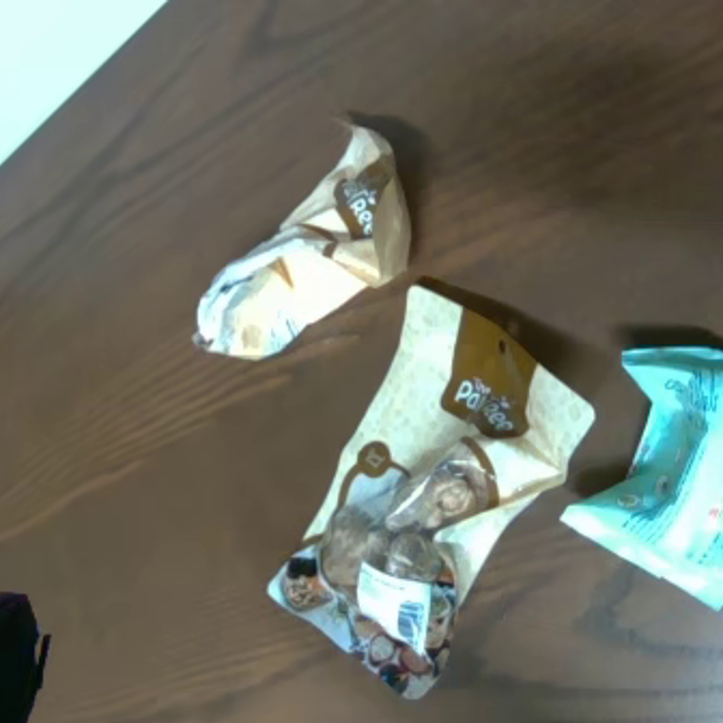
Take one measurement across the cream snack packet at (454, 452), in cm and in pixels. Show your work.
True size ≈ 20.5 cm
Edges: (356, 656), (509, 338)
Size in the image = √((509 - 356)² + (656 - 338)²) = 353 px
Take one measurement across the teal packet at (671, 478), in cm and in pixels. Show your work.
True size ≈ 11.3 cm
Edges: (640, 567), (718, 351)
Size in the image = √((718 - 640)² + (567 - 351)²) = 230 px
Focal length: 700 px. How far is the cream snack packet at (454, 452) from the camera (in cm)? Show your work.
Depth = focal length × true size / size in the image = 700 × 20.5 / 353 = 40.7 cm
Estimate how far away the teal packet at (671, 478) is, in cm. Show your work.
Depth = focal length × true size / size in the image = 700 × 11.3 / 230 = 34.4 cm
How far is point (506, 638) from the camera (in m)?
0.408
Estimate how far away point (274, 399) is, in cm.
50.2
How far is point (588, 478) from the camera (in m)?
0.389
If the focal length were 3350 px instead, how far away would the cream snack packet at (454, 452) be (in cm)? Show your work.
Depth = focal length × true size / size in the image = 3350 × 20.5 / 353 = 194.5 cm
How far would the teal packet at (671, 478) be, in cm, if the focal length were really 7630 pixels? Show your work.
Depth = focal length × true size / size in the image = 7630 × 11.3 / 230 = 374.9 cm
